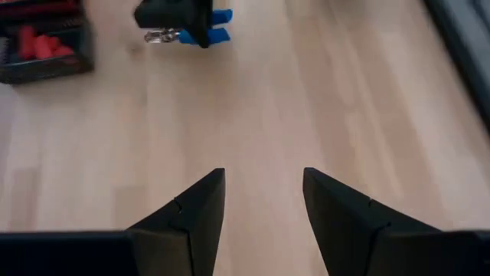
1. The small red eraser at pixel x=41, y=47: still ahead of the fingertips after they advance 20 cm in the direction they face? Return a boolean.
True
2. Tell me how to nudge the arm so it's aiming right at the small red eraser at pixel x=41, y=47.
Left by 31.4 cm, then up by 5.2 cm
